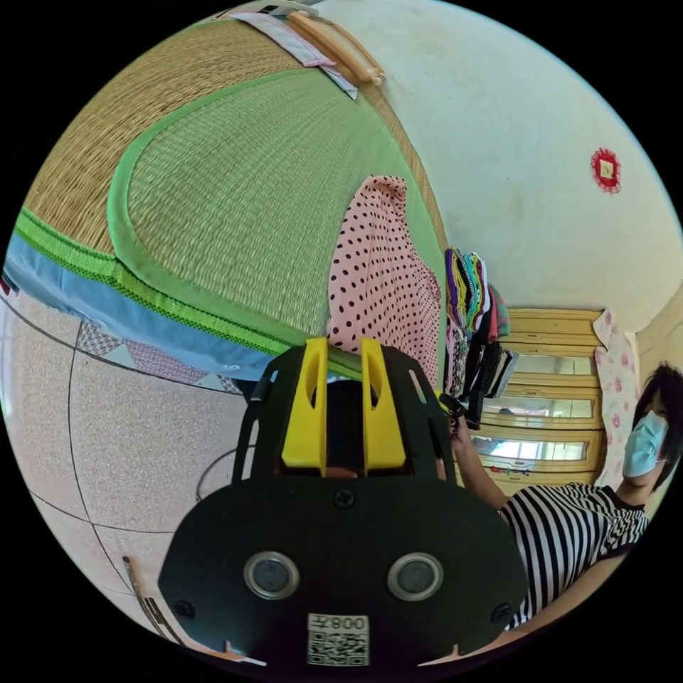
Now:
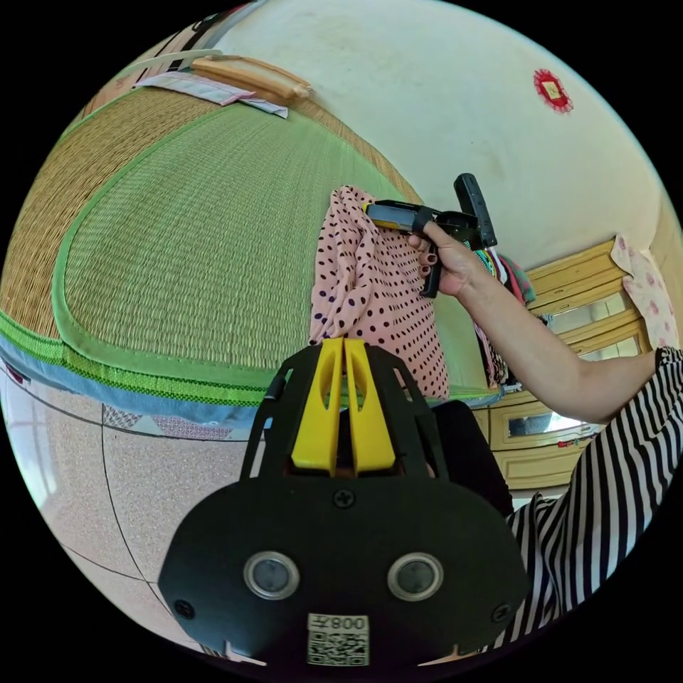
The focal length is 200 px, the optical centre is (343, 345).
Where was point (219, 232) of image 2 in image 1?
[287, 200]
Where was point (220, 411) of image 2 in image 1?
[250, 357]
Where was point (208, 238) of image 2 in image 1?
[278, 203]
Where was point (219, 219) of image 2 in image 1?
[288, 187]
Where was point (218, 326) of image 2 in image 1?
[275, 286]
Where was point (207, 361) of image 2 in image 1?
[263, 313]
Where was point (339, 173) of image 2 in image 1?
[383, 171]
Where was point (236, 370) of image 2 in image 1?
[283, 327]
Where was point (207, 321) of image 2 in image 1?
[268, 279]
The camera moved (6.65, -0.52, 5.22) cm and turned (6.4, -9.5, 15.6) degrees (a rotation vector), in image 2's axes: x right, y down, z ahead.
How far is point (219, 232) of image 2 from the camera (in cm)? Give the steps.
In image 1: (287, 200)
Lens distortion: too large to triangulate
Depth: about 18.2 cm
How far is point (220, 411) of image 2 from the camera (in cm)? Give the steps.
In image 1: (250, 357)
Lens distortion: too large to triangulate
Depth: about 17.4 cm
